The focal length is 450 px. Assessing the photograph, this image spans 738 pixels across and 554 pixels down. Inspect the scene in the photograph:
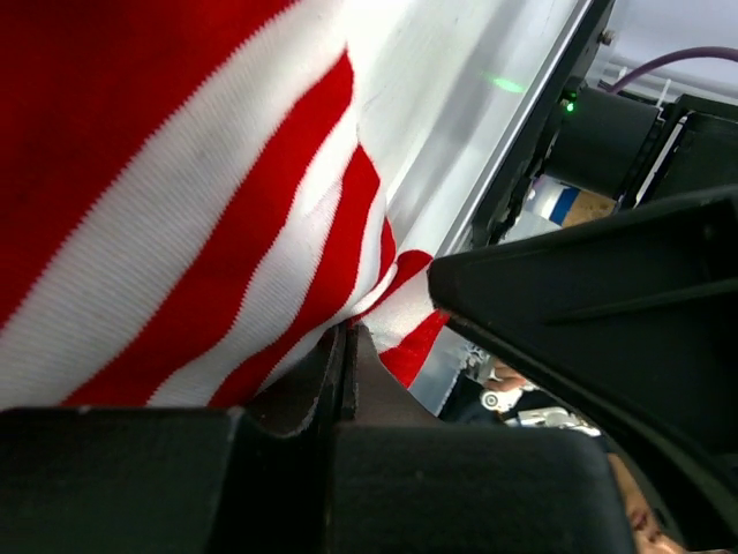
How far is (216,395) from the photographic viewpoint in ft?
0.310

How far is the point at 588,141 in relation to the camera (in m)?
0.284

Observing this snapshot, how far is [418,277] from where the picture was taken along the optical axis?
15.6 cm

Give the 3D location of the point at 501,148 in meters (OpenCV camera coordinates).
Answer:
(0.078, -0.076, 0.262)

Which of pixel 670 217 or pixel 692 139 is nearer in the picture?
pixel 670 217

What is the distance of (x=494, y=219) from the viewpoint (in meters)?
0.287

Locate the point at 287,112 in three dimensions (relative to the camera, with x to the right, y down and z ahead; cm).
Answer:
(-1.3, -2.7, 7.3)

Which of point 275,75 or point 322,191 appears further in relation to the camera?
point 322,191

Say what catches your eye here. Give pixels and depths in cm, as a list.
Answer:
- striped fabric (174, 173): 5.9 cm

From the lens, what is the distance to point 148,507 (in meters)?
0.030

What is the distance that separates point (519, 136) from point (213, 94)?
9.95 inches

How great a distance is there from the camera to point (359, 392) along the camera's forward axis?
0.289ft

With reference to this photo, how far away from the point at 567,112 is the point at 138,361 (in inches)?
11.71

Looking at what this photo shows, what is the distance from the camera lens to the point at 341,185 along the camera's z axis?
0.103 metres

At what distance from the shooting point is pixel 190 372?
83mm

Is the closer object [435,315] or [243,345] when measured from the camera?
[243,345]

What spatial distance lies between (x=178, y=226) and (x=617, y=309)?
0.109 meters

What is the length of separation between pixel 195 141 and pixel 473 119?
6.15 inches
